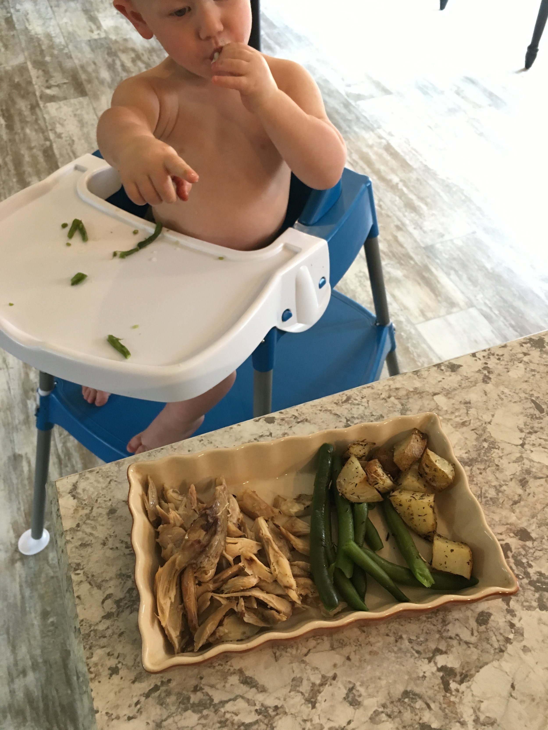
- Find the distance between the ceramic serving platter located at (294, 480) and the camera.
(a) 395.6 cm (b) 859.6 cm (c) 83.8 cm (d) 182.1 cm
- c
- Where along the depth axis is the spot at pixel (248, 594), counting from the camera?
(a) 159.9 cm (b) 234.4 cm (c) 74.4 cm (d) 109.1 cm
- c
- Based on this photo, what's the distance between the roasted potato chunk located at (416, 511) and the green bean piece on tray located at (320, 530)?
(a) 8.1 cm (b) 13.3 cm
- a
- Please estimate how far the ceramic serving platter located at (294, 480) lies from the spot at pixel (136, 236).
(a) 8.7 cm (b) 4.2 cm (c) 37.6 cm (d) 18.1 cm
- c
